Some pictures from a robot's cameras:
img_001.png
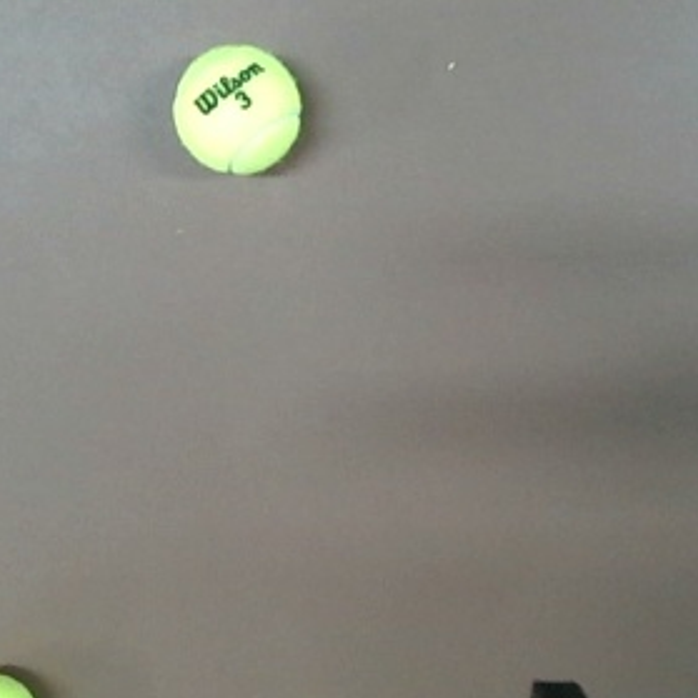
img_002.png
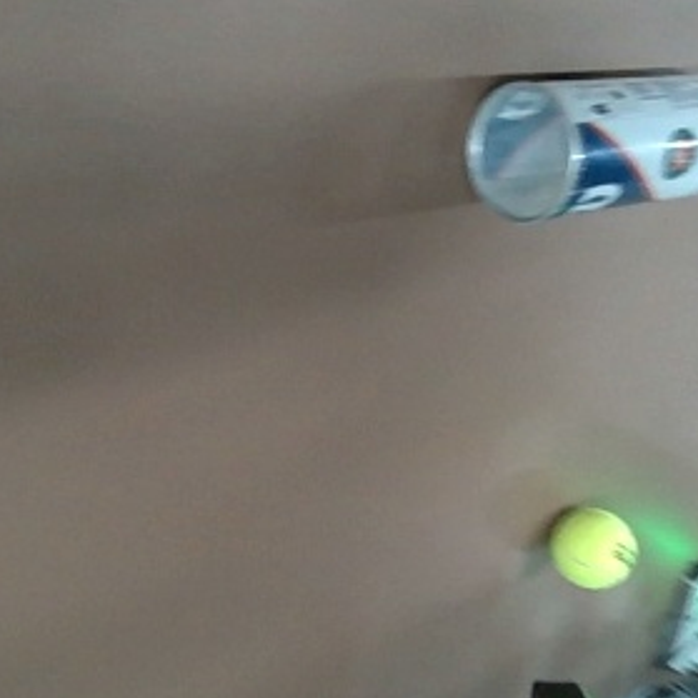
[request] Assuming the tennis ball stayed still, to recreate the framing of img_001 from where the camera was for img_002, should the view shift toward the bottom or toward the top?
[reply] toward the bottom
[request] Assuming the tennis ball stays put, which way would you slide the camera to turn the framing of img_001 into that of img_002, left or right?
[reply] left
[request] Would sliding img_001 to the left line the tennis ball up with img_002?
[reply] no
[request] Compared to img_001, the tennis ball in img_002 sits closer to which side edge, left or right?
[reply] right
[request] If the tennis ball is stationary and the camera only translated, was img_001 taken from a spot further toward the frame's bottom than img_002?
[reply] yes
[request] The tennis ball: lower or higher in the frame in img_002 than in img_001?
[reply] lower
